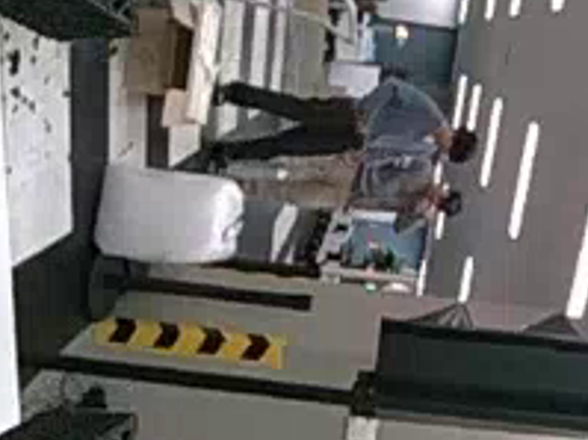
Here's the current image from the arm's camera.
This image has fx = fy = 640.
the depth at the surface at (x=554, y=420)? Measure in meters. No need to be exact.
1.80 meters.

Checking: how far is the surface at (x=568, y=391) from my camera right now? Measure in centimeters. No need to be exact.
185 centimeters.

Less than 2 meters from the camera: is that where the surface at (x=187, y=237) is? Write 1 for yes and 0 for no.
0

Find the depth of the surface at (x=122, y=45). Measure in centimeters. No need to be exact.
273 centimeters.

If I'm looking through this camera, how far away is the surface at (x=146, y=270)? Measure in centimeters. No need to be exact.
301 centimeters.

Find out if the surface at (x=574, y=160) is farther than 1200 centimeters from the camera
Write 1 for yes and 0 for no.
0

